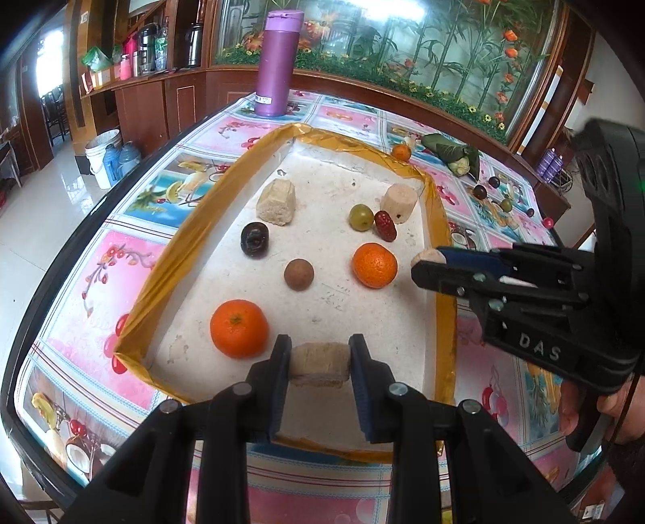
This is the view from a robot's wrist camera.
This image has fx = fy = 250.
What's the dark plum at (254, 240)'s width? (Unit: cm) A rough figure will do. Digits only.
2
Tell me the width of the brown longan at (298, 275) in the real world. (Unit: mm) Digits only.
22
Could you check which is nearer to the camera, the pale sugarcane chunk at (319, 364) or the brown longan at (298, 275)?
pale sugarcane chunk
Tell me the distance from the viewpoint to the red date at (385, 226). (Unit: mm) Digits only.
215
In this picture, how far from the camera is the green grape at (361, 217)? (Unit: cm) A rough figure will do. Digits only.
22
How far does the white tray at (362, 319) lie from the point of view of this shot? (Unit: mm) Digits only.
178
